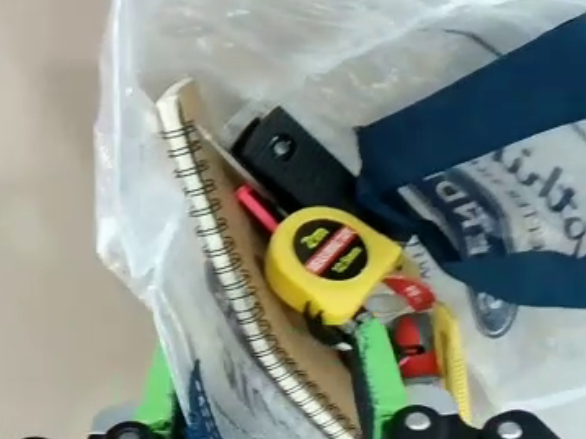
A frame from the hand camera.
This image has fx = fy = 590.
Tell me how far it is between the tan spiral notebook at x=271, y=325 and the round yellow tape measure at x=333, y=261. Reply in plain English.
The estimated distance from the round yellow tape measure at x=333, y=261 to the tan spiral notebook at x=271, y=325 is 4.8 centimeters.
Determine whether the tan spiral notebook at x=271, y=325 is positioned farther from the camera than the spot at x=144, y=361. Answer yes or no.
no
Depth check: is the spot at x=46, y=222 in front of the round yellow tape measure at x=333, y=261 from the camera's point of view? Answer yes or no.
no
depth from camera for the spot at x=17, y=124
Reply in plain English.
The range from the camera to the spot at x=17, y=124 is 32.7 centimeters.
